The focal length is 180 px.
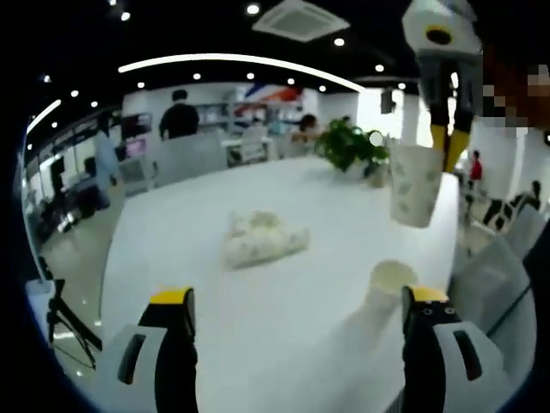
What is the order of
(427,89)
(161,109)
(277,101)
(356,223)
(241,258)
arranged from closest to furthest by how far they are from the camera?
(427,89) → (241,258) → (356,223) → (161,109) → (277,101)

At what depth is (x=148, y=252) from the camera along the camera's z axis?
1.196ft

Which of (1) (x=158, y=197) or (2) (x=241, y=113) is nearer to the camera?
(1) (x=158, y=197)

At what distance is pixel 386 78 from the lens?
3.530 metres

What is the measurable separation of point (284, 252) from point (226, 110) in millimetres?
5331

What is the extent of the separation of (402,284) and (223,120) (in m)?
5.449

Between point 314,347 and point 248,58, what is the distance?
439.0 cm

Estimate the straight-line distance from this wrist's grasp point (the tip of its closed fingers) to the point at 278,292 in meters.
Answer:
0.205

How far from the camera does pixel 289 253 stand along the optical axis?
404 millimetres

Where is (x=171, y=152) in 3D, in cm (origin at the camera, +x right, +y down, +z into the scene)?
(-72.1, -34.6, 86.3)

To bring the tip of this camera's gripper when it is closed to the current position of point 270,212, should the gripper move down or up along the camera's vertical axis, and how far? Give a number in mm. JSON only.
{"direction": "up", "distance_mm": 49}

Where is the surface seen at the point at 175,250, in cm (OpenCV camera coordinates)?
(-29.9, 9.9, 38.6)

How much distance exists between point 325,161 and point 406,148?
1235 mm

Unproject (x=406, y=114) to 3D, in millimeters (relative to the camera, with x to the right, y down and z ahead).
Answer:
(3312, -2878, 4104)

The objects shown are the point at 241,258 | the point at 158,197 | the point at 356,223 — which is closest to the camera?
the point at 241,258

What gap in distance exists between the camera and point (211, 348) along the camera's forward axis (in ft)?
0.630

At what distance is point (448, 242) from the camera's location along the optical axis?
41.2 cm

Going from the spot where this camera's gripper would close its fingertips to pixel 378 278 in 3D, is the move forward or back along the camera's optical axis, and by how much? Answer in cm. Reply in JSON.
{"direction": "forward", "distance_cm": 9.2}

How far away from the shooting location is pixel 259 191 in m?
0.752

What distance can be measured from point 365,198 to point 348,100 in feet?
20.048

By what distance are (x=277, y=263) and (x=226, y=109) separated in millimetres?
5356

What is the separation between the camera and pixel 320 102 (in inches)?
237.11

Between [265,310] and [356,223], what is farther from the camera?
[356,223]

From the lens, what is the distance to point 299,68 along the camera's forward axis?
3513 mm

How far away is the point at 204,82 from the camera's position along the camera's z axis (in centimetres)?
367.6

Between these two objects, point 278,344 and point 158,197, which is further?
point 158,197

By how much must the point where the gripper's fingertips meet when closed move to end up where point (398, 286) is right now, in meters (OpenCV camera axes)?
(0.141, 0.048, 0.076)
